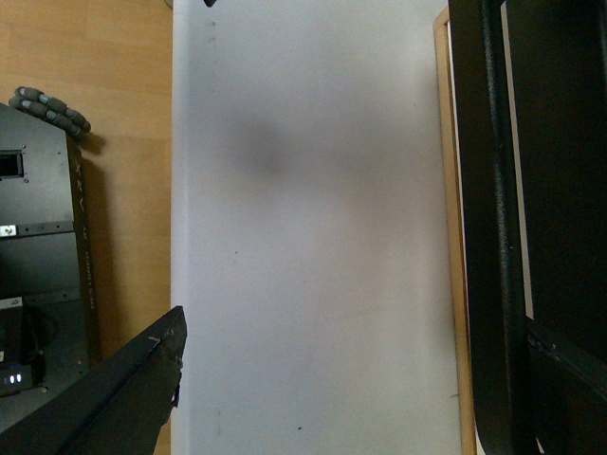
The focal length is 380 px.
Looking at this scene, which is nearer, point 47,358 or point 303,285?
point 303,285

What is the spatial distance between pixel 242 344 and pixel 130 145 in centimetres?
85.7

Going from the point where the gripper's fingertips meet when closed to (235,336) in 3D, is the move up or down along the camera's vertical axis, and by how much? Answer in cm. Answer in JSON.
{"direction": "down", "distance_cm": 4.0}

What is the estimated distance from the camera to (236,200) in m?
0.238

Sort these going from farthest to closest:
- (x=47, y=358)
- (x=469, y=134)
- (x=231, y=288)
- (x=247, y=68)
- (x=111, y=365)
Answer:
(x=47, y=358)
(x=247, y=68)
(x=231, y=288)
(x=469, y=134)
(x=111, y=365)

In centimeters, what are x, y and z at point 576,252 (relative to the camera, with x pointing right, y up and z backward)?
(7.5, -0.6, -10.2)

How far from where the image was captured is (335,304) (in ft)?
0.814

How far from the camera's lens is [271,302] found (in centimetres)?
23.6

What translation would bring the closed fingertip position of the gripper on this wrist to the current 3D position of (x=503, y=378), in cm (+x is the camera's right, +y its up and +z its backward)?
(3.8, -1.1, 1.4)

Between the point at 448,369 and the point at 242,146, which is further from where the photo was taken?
the point at 448,369

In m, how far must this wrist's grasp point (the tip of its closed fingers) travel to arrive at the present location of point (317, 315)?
0.147

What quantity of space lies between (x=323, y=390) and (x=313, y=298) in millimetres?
58

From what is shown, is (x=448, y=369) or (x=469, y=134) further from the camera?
(x=448, y=369)

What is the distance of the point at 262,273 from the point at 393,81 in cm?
17.4

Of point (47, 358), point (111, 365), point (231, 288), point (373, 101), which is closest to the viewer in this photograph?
point (111, 365)

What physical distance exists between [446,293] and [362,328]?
70mm

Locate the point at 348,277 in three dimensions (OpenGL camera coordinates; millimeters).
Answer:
(30, -30, -253)

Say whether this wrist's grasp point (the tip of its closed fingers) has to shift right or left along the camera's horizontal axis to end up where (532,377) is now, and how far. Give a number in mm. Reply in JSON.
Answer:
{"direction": "right", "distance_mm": 44}

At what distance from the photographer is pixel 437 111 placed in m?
0.292

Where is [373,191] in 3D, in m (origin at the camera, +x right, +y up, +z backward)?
(0.049, 0.029, -0.267)

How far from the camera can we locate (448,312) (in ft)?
0.891

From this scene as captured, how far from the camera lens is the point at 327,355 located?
0.242 m

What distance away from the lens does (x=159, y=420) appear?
8.7 centimetres

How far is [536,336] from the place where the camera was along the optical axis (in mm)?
85

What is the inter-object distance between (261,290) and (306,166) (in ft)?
0.288

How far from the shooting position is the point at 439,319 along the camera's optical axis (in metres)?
0.269

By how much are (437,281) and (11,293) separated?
853mm
